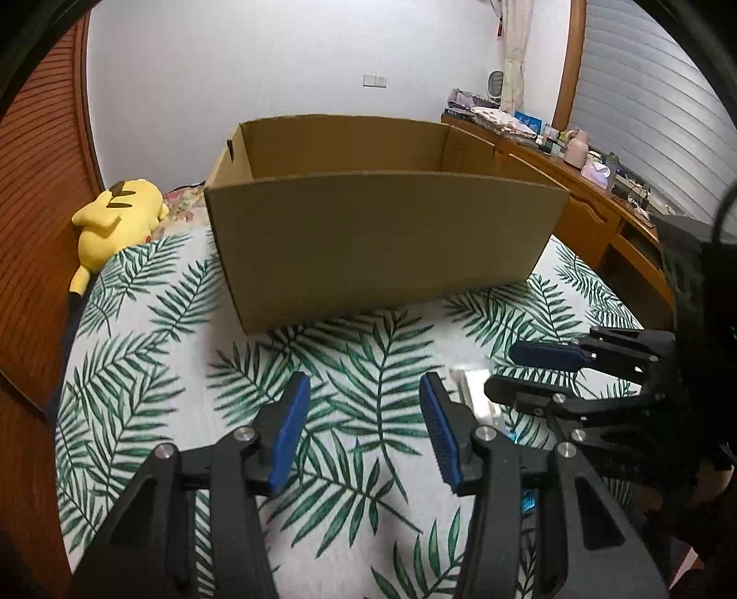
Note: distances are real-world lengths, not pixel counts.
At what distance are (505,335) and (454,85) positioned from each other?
2.32 meters

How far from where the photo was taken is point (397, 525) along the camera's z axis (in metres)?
0.13

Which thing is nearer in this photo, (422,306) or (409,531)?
(409,531)

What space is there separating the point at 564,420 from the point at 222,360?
22.4 centimetres

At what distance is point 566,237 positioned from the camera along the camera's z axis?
119.1 centimetres

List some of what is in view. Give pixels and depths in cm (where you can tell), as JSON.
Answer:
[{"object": "open cardboard box", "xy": [382, 240], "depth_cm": 18.7}, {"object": "palm-leaf print sheet", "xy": [359, 368], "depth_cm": 20.3}, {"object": "wooden sideboard", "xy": [599, 207], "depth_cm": 94.9}, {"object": "yellow plush toy", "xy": [117, 216]}]

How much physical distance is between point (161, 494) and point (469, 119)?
222.9 cm

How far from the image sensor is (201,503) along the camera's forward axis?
0.12 m

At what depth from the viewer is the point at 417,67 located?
147.7 centimetres

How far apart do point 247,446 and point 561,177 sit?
163.8 centimetres

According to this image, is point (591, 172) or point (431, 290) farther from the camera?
point (591, 172)

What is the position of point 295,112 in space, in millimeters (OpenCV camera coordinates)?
(-466, -1272, 1507)

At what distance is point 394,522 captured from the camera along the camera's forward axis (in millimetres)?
129

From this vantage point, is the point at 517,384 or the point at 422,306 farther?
the point at 422,306

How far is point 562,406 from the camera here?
0.11 meters

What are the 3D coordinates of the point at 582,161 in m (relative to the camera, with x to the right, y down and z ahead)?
(1.238, -0.827, 1.106)

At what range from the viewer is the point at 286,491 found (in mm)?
136

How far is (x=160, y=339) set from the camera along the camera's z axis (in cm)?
19.6
